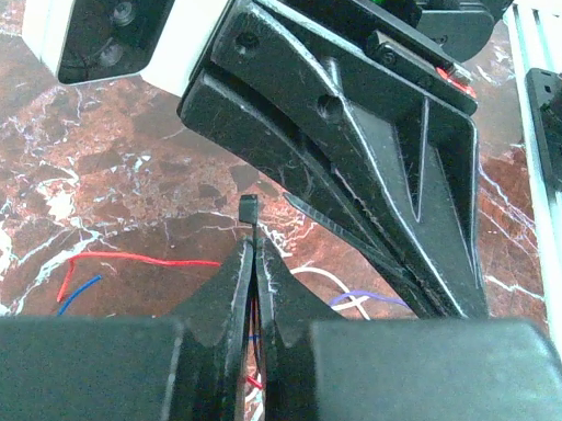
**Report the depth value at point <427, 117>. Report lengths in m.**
~0.155 metres

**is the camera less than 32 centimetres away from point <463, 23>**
yes

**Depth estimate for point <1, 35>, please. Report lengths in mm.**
~377 millimetres

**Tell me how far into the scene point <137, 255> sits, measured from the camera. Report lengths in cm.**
~25.9 centimetres

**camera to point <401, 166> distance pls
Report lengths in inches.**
~6.0 inches

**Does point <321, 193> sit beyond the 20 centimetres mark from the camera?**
no

